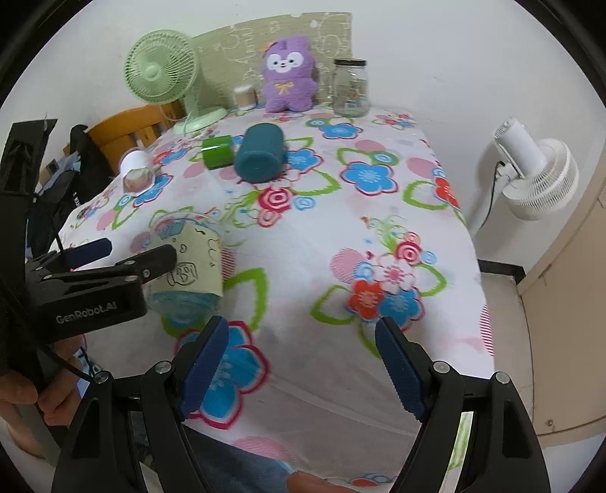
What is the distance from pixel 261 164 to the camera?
282 millimetres

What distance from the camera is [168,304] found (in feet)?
0.50

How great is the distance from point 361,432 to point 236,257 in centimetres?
19.3

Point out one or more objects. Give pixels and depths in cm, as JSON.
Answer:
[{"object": "cup", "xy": [189, 262], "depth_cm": 15.6}]

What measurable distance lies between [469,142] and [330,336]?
0.74 metres

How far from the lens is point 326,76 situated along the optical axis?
19.23 inches

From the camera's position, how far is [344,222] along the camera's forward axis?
24.6 cm

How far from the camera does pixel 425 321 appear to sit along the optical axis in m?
0.17

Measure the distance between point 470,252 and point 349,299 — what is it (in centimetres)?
15.3

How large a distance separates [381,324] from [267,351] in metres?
0.10

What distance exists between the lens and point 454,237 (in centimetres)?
22.1

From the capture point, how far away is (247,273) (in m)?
0.22

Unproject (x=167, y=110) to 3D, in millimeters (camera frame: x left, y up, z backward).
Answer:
(452, 500, -574)

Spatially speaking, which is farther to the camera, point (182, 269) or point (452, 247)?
point (452, 247)

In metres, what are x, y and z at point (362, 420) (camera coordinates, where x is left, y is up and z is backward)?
(-0.043, -0.114, -0.131)

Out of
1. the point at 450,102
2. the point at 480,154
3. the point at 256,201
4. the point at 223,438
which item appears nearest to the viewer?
the point at 223,438

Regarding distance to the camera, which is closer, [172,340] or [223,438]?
[223,438]

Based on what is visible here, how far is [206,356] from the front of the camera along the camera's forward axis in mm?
85
